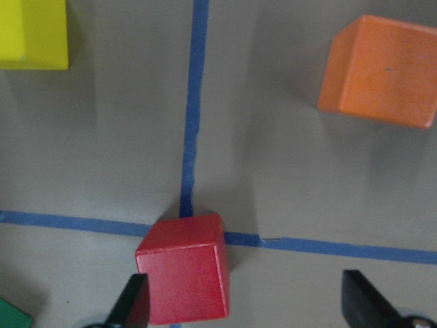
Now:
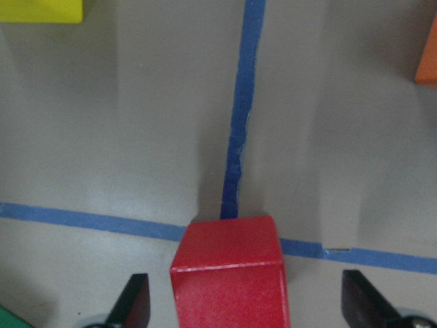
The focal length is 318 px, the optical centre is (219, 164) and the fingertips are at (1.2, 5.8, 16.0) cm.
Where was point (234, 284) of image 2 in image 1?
[182, 262]
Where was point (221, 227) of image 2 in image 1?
[179, 223]
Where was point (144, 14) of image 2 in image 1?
[115, 63]
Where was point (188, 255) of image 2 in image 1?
[149, 243]
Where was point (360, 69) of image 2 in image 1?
[277, 101]
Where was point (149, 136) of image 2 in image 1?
[122, 154]
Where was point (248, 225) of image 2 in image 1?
[199, 221]
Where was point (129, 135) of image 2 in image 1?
[106, 154]
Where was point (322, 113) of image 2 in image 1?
[252, 134]
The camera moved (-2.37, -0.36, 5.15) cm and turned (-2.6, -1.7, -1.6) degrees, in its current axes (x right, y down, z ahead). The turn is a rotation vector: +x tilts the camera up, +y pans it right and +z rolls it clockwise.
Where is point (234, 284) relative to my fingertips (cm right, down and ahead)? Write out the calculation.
Same point in image 1: (182, 262)
Lens distortion: small
With the camera's turn undone = (182, 262) rotated by (2.6, 1.7, 1.6) degrees = (189, 245)
Shift in x = 189 - 234 = -45 px
Pixels from centre = 189 - 219 = -30 px
Depth = (focal length * move right - pixels from centre * move ahead) / shift = (318 * (-2.37) - (-30) * 5.15) / (-45) = (-753.66 - (-154.5)) / (-45) = -599.16 / (-45) = 13.3 cm
Right of the camera = (x - centre x) * depth / focal length = (234 - 219) * 13.3 / 318 = 0.6 cm
Down from the camera = (y - centre y) * depth / focal length = (284 - 164) * 13.3 / 318 = 5.0 cm
From the fingertips = (right, down, depth) - fingertips = (0.6, 5.0, 13.3) - (1.2, 5.8, 16.0) = (-0.6, -0.8, -2.7) cm
If I closed now, would that point be between the fingertips? maybe
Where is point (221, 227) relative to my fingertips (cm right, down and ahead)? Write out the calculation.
Same point in image 1: (179, 223)
Lens distortion: small
With the camera's turn undone = (179, 223) rotated by (2.6, 1.7, 1.6) degrees = (187, 207)
Shift in x = 187 - 221 = -34 px
Pixels from centre = 187 - 219 = -32 px
Depth = (focal length * move right - pixels from centre * move ahead) / shift = (318 * (-2.37) - (-32) * 5.15) / (-34) = (-753.66 - (-164.8)) / (-34) = -588.86 / (-34) = 17.3 cm
Right of the camera = (x - centre x) * depth / focal length = (221 - 219) * 17.3 / 318 = 0.1 cm
Down from the camera = (y - centre y) * depth / focal length = (227 - 164) * 17.3 / 318 = 3.4 cm
From the fingertips = (right, down, depth) - fingertips = (0.1, 3.4, 17.3) - (1.2, 5.8, 16.0) = (-1.1, -2.4, 1.3) cm
If I closed now, would that point be between the fingertips? no
